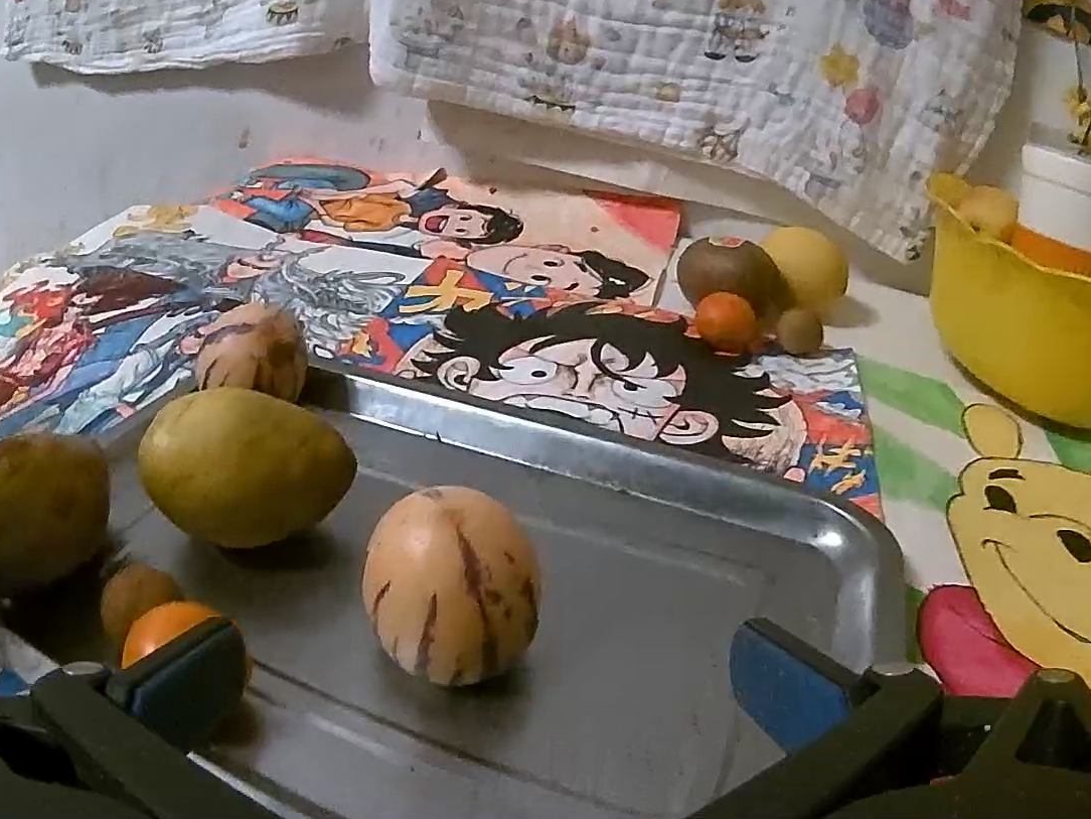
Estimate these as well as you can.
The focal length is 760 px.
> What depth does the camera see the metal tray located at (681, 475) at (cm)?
28.1 centimetres
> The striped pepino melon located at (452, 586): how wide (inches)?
1.9 inches
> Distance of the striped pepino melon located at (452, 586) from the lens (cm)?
18.4 centimetres
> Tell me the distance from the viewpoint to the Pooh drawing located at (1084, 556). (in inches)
10.4 inches
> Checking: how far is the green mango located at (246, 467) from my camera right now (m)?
0.223 metres
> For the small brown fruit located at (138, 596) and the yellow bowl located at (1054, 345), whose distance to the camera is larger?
The yellow bowl
